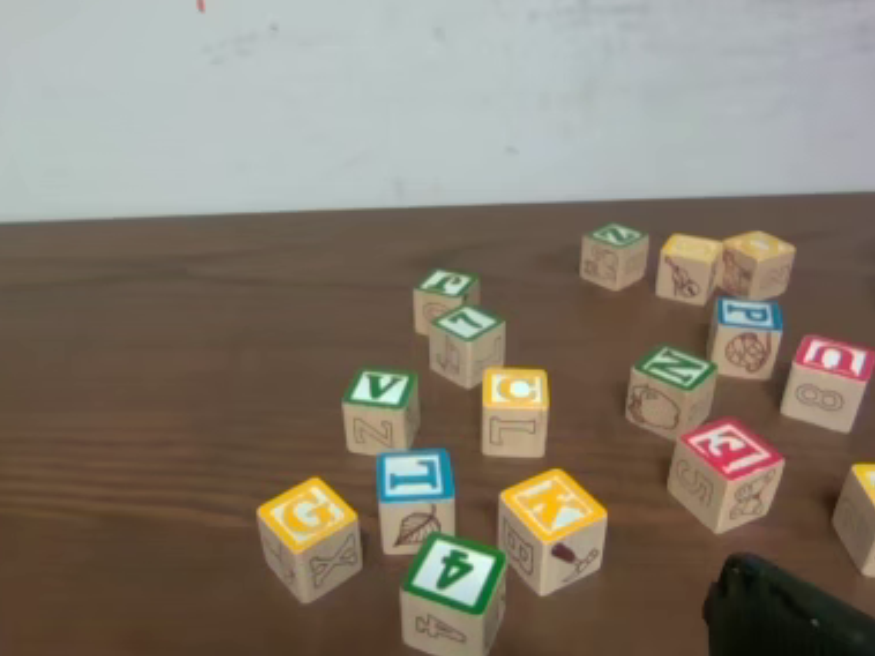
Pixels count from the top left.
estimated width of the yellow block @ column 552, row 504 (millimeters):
27
